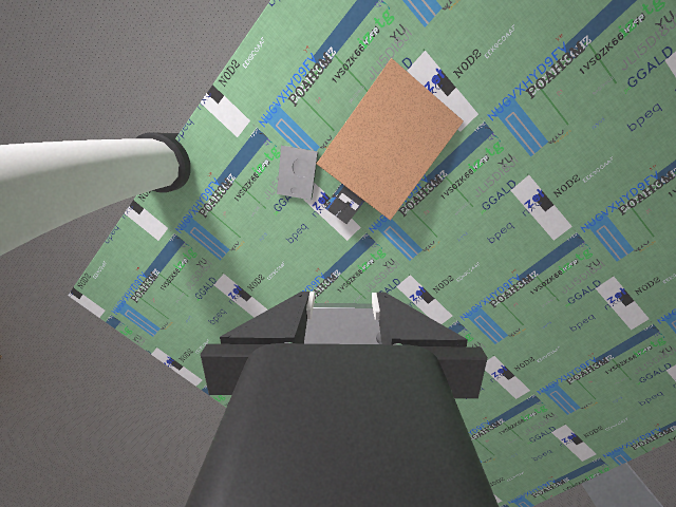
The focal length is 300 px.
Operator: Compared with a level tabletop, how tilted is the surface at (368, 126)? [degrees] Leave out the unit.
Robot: 15
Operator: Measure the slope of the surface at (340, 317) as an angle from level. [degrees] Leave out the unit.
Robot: 0
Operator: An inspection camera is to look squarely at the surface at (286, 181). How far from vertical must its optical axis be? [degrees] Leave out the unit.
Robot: 0
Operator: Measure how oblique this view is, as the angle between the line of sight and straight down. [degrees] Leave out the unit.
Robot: 21
